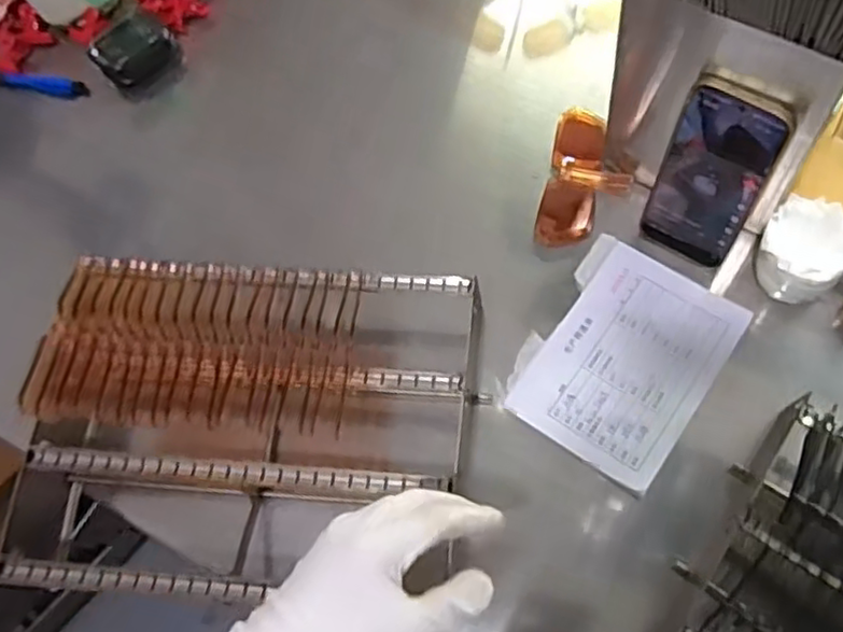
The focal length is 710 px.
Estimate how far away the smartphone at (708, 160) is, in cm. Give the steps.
Edges: (754, 90), (674, 252)
True size across the line of sight ≈ 13.5 cm
Apparent size = √((754 - 674)² + (252 - 90)²) = 181 px
Depth = focal length · true size / apparent size = 710 · 13.5 / 181 = 53.0 cm
